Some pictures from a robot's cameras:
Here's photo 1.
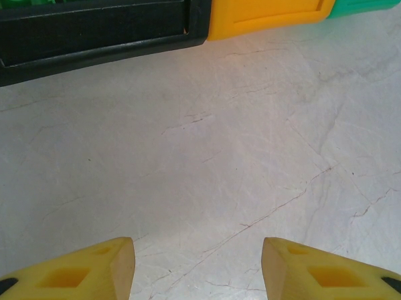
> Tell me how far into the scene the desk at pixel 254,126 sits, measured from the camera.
19.8 centimetres
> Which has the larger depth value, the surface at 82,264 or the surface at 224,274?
The surface at 224,274
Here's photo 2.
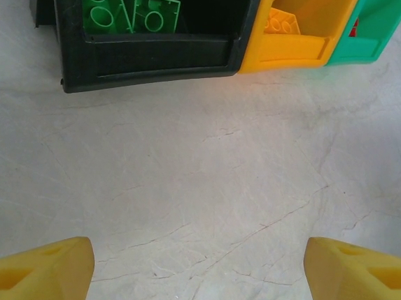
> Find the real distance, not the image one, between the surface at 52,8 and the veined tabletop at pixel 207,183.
14.3 centimetres
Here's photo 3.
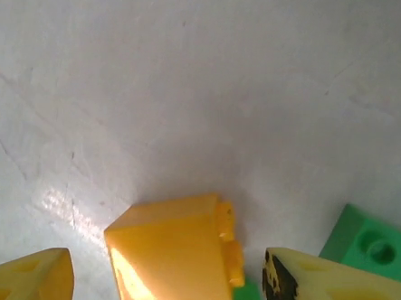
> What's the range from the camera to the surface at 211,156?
14.6 centimetres
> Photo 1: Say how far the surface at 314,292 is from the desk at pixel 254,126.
15.0 centimetres
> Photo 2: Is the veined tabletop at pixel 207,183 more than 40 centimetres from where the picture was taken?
No
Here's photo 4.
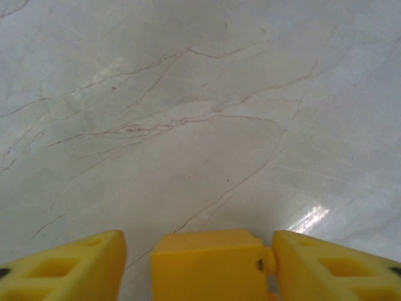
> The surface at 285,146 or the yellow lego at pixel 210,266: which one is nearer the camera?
The yellow lego at pixel 210,266
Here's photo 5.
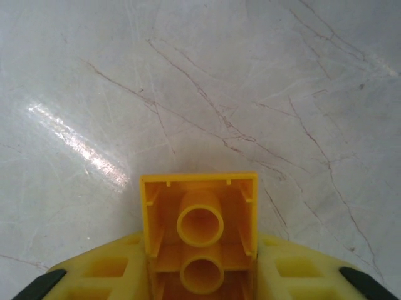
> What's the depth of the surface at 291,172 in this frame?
8.8 centimetres
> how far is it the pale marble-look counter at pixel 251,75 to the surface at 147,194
5.1 centimetres
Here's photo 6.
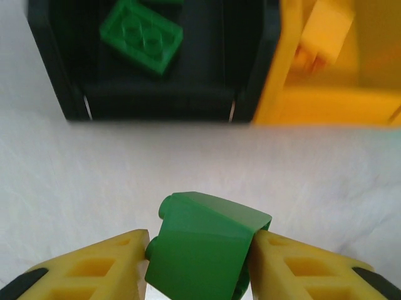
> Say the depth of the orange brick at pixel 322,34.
17.6 centimetres
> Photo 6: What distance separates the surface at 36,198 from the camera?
17.5 centimetres
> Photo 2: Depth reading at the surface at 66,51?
12.3 centimetres
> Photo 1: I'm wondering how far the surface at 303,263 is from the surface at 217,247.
10.3 centimetres
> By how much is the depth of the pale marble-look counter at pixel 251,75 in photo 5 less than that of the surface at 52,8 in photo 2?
6.3 centimetres
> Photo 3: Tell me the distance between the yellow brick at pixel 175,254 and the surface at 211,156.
4.4 centimetres
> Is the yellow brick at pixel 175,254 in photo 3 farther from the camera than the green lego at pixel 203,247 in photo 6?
Yes
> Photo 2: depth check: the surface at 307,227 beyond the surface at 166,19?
Yes
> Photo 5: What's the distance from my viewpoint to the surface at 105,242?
9.6 centimetres
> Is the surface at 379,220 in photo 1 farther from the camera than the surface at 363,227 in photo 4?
Yes
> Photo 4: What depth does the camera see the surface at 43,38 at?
12.6 centimetres
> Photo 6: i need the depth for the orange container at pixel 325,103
16.3 centimetres
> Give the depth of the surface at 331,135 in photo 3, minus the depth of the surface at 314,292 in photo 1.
8.3 centimetres
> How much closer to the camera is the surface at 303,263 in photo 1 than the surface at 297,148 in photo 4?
4.8 centimetres
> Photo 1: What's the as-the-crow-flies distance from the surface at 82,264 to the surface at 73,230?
7.4 centimetres
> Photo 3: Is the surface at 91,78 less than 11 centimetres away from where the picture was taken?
No
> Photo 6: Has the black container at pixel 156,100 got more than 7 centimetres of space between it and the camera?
Yes
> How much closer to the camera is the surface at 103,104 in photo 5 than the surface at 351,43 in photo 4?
4.0 centimetres
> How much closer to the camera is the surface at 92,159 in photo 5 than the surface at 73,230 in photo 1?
4.5 centimetres
